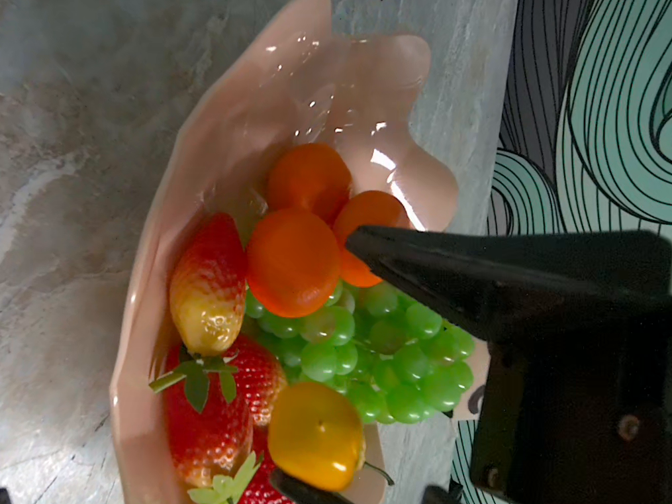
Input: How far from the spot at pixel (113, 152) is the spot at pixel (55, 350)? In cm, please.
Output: About 7.7 cm apart.
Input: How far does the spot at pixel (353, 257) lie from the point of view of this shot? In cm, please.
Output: I'd estimate 21.5 cm.
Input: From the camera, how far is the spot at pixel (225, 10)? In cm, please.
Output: 20.2 cm or so.
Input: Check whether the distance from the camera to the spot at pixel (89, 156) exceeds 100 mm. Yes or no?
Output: yes
